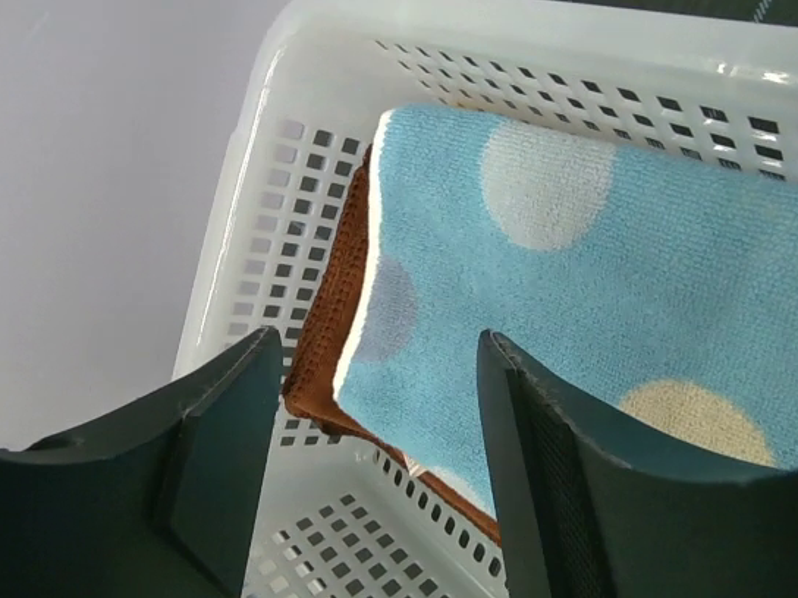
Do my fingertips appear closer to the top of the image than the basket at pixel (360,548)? Yes
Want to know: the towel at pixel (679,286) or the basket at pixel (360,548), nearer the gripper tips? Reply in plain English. Nearer: the towel
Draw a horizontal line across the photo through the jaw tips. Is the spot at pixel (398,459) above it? No
